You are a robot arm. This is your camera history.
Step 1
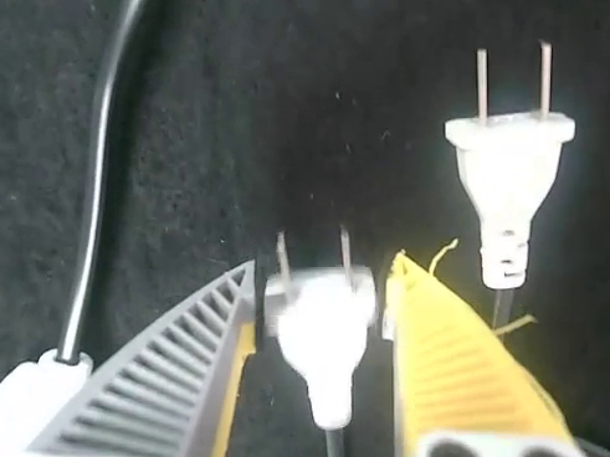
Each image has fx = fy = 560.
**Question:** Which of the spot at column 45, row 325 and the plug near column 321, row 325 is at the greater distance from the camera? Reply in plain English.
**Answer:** The spot at column 45, row 325, I'd say.

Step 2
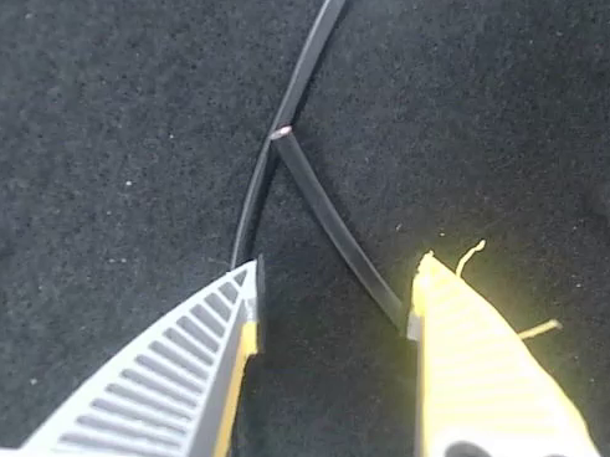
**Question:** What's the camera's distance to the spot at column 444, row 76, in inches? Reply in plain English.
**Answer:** Maybe 5.3 inches.

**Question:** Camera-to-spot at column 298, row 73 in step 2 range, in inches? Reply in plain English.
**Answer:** The depth is 5.0 inches.

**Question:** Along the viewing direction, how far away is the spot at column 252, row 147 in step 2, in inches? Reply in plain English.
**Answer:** Close to 5.1 inches.

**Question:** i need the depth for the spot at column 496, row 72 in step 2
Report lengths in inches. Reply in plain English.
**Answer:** The depth is 5.4 inches.

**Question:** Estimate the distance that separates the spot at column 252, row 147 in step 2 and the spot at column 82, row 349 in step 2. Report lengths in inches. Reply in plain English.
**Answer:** Looks like 2.3 inches.

